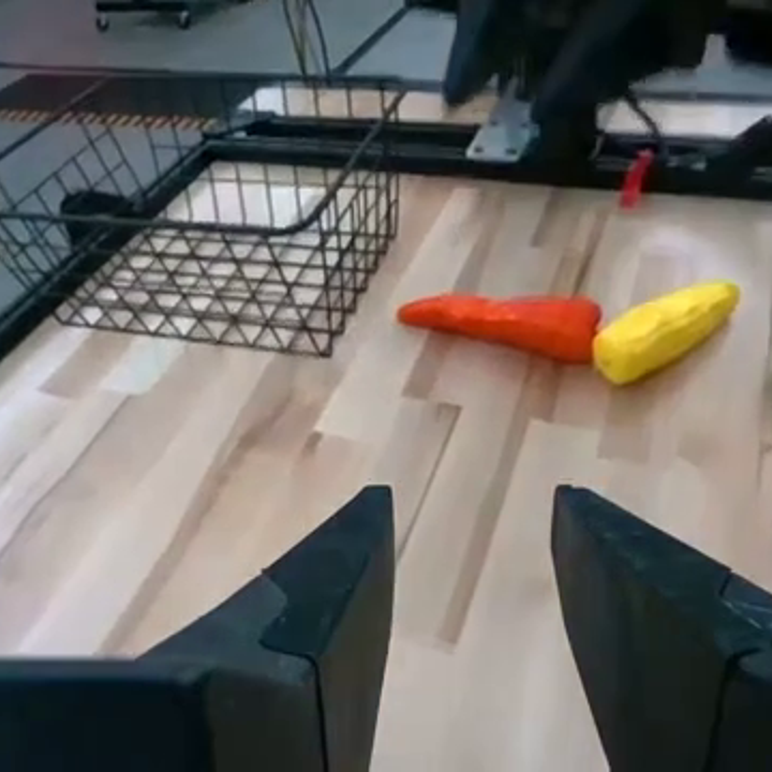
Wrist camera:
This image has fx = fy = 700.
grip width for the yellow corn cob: 3.8 centimeters
